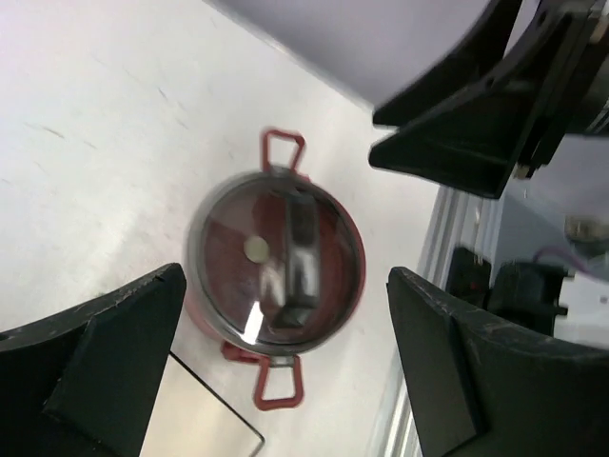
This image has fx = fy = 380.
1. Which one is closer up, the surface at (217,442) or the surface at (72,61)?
The surface at (217,442)
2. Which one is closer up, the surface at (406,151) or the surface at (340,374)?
The surface at (406,151)
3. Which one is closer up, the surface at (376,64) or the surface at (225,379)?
The surface at (225,379)
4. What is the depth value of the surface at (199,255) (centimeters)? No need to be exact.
26 centimetres
